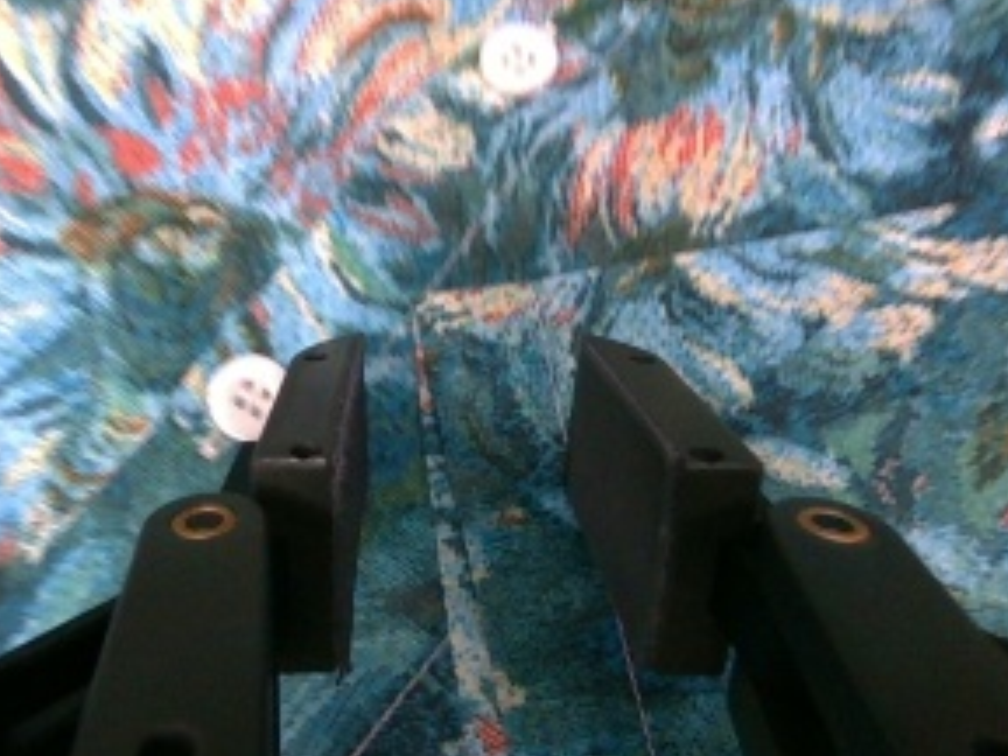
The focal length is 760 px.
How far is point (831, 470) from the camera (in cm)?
11.2
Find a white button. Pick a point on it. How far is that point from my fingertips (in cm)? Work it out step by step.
Where the fingertips would meet: pixel (454, 411), depth ~ 11.2 cm
White button: pixel (243, 400), depth ~ 11.3 cm
Ahead = object depth - fingertip depth = 11.3 - 11.2 = 0.1 cm
Right of the fingertips ~ -3.1 cm
Down from the fingertips ~ -0.2 cm
Distance = sqrt(ahead**2 + right**2 + down**2) = sqrt(0.1**2 + (-3.1)**2 + (-0.2)**2) = 3.1 cm
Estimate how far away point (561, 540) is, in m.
0.109
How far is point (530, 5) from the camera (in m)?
0.125
